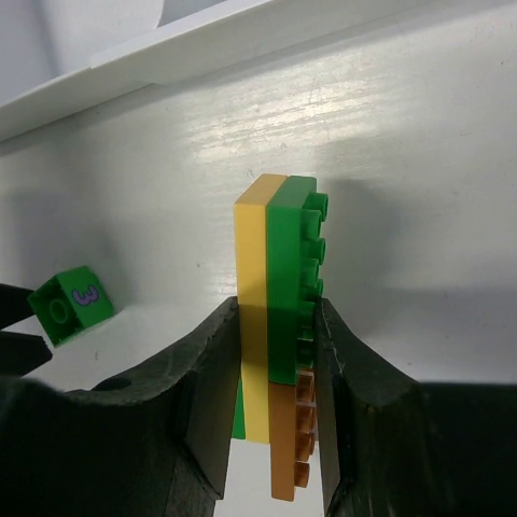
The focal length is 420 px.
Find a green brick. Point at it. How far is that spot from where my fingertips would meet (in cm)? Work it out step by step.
Where the fingertips would meet: at (278, 309), depth ≈ 14.9 cm
Green brick: at (72, 302), depth ≈ 21.4 cm
Forward = object depth − fingertip depth = 21.4 − 14.9 = 6.5 cm
Right of the fingertips ≈ -10.7 cm
Down from the fingertips ≈ 0.5 cm
Total distance = √(forward² + right² + down²) = √(6.5² + (-10.7)² + 0.5²) = 12.5 cm
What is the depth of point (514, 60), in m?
0.134
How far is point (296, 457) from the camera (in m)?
0.162
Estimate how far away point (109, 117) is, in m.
0.204
